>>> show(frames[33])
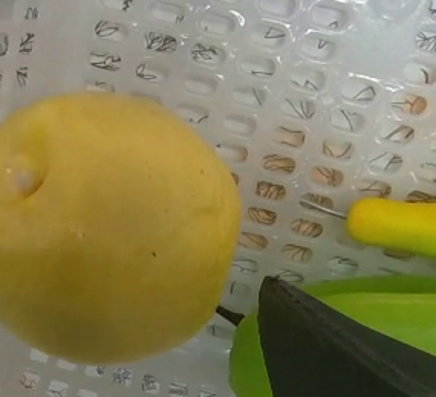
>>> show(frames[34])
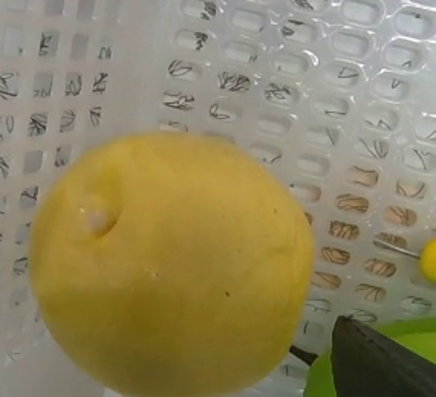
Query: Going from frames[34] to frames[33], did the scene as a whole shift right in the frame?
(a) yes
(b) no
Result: b
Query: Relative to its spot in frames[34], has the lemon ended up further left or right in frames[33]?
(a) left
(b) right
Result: a
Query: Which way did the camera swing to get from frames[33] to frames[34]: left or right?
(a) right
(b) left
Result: b
